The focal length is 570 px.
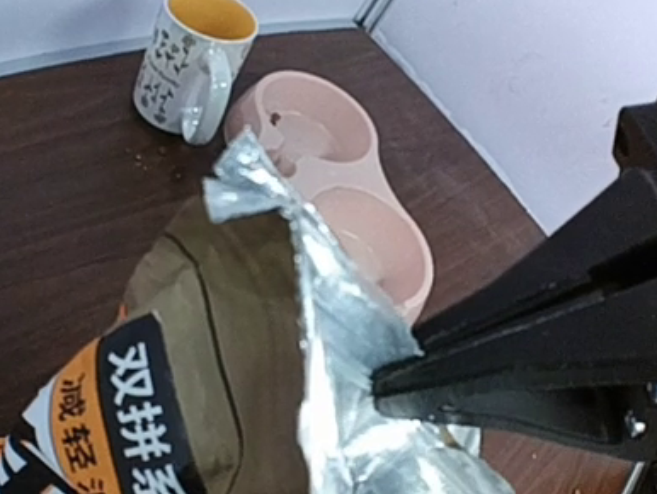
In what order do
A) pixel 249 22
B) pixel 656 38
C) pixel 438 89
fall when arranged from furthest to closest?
pixel 438 89 > pixel 656 38 > pixel 249 22

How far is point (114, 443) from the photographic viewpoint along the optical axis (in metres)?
0.10

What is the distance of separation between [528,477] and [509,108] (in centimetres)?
52.5

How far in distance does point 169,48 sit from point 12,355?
0.28 m

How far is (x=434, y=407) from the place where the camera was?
0.12 metres

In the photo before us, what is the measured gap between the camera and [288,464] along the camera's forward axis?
3.47 inches

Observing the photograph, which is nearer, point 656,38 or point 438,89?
point 656,38

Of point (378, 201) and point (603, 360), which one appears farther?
point (378, 201)

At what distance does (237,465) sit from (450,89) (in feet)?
2.73

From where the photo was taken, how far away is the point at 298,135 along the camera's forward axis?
1.967 ft

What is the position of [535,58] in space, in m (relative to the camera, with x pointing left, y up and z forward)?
(-0.290, 0.266, 0.742)

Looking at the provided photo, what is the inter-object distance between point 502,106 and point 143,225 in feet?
1.86

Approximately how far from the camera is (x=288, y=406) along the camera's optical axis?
0.09 meters

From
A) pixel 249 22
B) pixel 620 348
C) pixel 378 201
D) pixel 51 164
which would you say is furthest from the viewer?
pixel 378 201

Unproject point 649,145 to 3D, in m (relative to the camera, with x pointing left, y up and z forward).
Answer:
(-0.074, 0.024, 0.117)

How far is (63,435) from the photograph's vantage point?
11.2 cm

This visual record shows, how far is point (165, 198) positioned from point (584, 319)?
43.1cm

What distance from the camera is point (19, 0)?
1.500 ft

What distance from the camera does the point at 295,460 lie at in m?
0.09

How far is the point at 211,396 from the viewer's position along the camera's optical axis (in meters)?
0.10

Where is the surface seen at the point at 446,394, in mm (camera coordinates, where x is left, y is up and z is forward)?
(-25, -31, 117)

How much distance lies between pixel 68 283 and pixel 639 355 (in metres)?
0.39

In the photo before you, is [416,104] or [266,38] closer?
[266,38]
